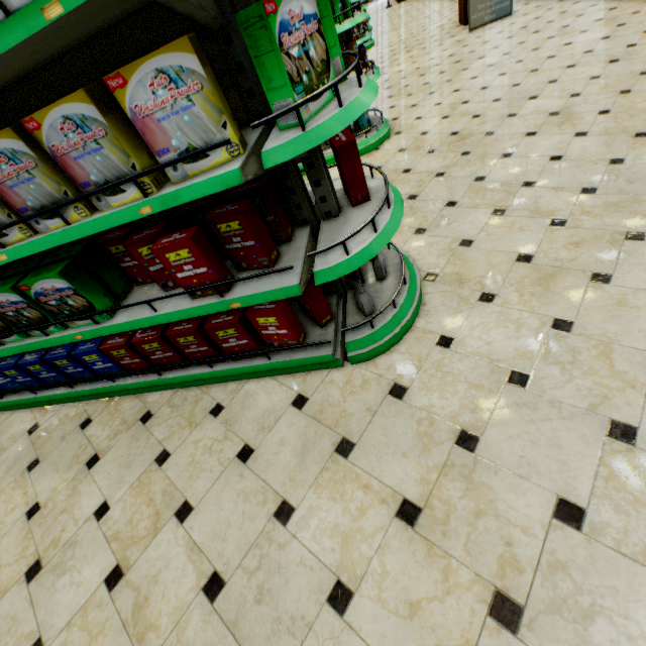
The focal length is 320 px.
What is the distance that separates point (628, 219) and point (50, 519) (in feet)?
14.1

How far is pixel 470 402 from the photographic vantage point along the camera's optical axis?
5.59 ft

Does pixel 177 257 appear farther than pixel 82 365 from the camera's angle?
No

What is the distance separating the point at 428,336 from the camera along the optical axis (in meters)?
2.07

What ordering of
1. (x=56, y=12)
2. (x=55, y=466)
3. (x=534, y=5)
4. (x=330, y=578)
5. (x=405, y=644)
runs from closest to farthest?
(x=56, y=12) → (x=405, y=644) → (x=330, y=578) → (x=55, y=466) → (x=534, y=5)

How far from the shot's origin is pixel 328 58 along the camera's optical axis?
139 centimetres

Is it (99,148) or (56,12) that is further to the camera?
(99,148)

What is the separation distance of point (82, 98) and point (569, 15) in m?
7.96

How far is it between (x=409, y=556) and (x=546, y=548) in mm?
522

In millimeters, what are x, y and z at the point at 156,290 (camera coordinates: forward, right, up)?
(2109, -1084, 214)

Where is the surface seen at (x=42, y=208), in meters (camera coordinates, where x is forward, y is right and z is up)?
(1.48, -1.29, 0.53)

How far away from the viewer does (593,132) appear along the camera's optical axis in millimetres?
2967

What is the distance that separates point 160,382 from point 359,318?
158 cm

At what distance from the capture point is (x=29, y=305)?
200 centimetres

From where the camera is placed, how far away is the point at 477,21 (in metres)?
6.87

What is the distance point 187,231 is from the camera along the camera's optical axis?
64.0 inches

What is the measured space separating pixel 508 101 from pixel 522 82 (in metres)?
0.59

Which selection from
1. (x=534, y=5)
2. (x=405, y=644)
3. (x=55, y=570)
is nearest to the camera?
(x=405, y=644)

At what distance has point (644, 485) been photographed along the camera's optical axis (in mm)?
1267

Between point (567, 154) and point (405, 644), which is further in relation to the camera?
point (567, 154)

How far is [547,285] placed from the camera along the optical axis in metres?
2.03

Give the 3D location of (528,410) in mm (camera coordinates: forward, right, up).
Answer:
(1585, 1008, -428)

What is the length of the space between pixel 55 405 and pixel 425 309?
131 inches
